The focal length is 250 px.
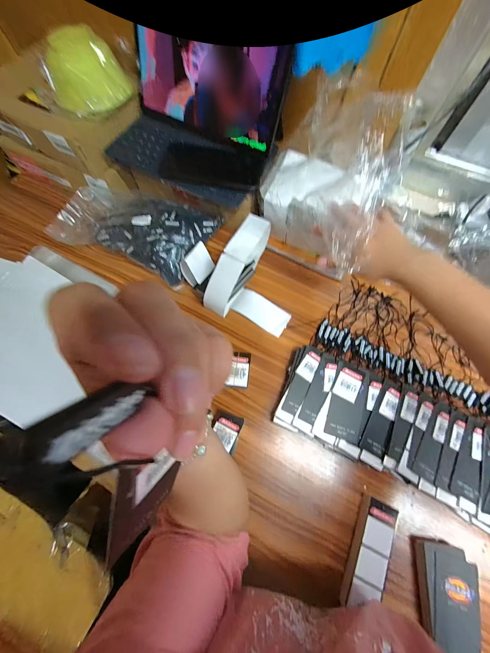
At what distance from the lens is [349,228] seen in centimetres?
36.6

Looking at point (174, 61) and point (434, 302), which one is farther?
point (174, 61)

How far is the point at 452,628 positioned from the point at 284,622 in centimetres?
22.4

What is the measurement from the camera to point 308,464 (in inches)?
14.24

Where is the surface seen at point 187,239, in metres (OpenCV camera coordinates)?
(-0.103, -0.155, 0.446)

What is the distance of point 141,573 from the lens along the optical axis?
0.211 m

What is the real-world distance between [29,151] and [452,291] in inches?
30.04

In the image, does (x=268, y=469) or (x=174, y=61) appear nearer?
(x=268, y=469)

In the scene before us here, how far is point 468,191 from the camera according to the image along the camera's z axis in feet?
1.400

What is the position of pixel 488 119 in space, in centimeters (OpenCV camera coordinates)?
(37.3, -31.7, 38.4)

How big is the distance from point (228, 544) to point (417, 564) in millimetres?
260

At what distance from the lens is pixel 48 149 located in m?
0.490

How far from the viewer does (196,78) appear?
15.86 inches

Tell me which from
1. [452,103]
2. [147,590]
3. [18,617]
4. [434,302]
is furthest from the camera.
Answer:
[452,103]

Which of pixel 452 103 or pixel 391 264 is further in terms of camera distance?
pixel 452 103

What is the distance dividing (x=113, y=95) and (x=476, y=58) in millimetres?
527

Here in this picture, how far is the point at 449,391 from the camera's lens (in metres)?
0.400

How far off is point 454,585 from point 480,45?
660 millimetres

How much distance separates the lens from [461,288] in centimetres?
24.9

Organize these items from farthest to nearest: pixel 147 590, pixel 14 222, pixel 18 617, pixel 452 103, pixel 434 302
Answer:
pixel 14 222
pixel 452 103
pixel 18 617
pixel 434 302
pixel 147 590

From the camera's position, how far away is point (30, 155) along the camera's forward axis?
516 millimetres

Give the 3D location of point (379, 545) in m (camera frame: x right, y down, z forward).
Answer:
(0.167, 0.271, 0.310)

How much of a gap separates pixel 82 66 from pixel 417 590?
0.867m
